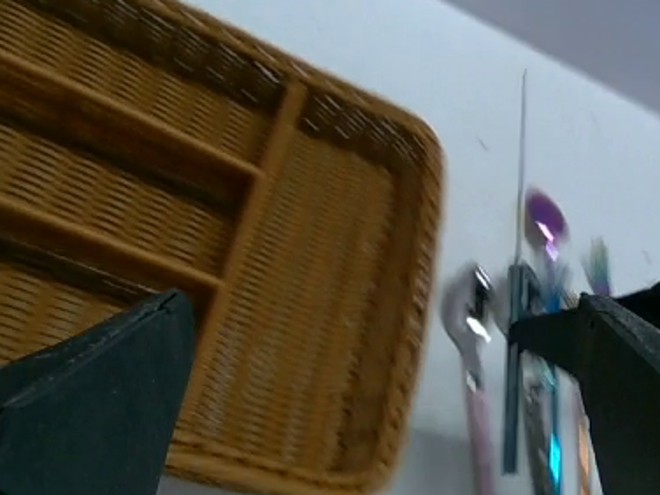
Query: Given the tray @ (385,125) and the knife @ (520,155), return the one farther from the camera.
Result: The knife
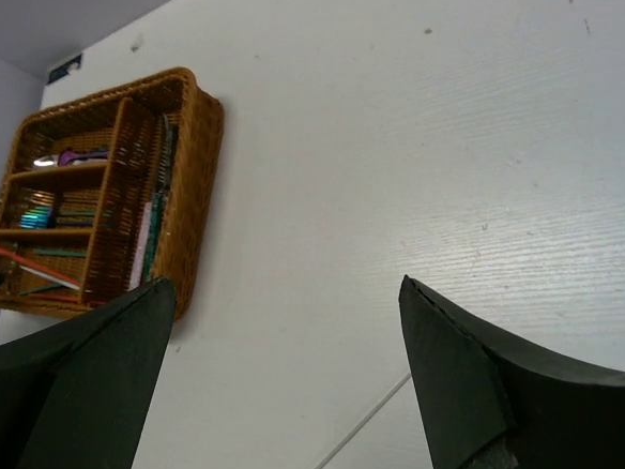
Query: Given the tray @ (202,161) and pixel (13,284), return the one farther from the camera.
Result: Pixel (13,284)
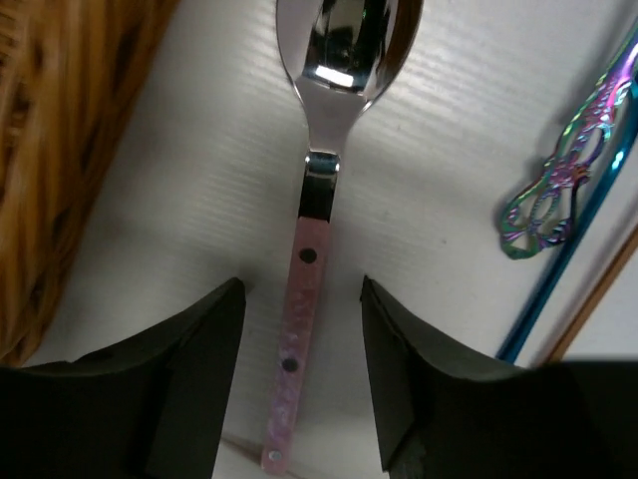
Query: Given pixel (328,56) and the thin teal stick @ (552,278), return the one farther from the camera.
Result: The thin teal stick @ (552,278)
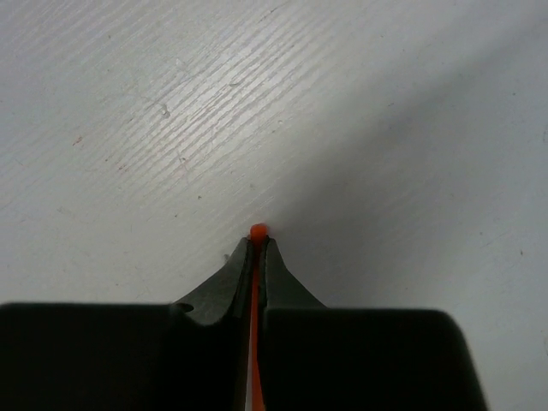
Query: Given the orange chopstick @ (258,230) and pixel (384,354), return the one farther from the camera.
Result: The orange chopstick @ (258,230)
